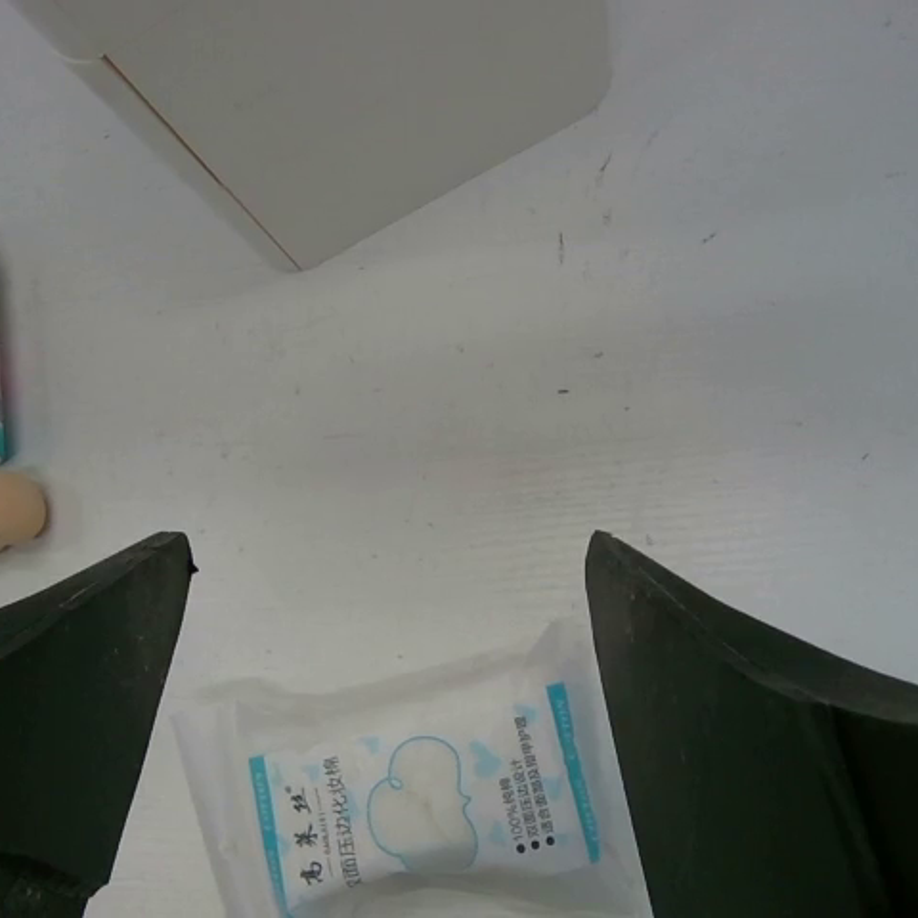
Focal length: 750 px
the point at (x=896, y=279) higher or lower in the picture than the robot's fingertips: higher
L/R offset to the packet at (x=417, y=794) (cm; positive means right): 0.6
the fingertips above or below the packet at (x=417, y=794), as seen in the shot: above
